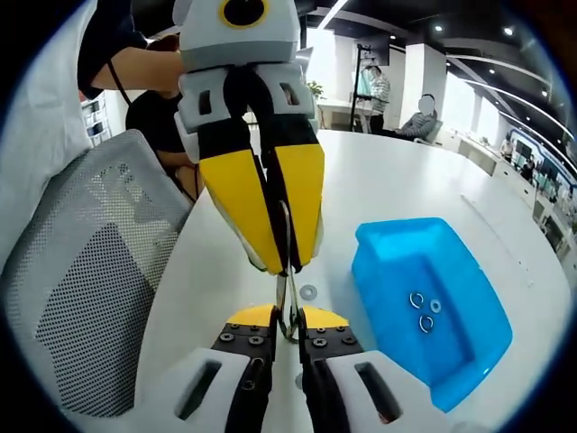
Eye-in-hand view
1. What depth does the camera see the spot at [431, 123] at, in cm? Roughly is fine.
153
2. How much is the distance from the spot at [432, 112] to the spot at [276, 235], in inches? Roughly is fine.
99
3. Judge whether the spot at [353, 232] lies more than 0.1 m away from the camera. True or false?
true
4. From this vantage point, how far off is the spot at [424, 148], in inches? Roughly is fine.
25
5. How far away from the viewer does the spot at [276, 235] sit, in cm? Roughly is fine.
7
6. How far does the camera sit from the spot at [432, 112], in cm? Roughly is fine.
148
